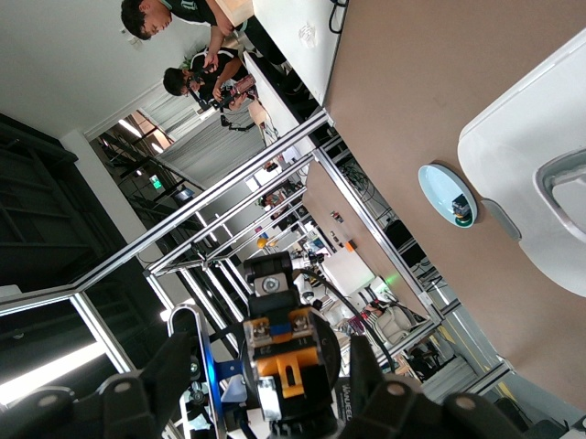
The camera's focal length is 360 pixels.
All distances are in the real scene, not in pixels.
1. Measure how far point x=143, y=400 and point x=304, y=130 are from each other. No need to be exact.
130 centimeters
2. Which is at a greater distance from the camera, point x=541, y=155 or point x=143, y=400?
point x=541, y=155
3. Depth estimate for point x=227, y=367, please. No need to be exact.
31 centimeters
